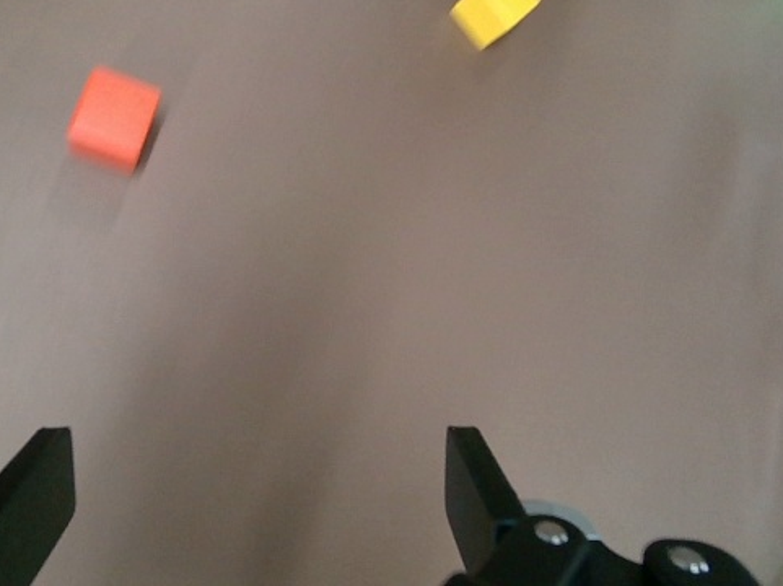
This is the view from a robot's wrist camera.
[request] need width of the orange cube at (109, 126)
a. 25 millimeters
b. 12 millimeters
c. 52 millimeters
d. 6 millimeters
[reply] c.
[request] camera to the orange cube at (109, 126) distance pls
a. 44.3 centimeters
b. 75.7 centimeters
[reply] a.
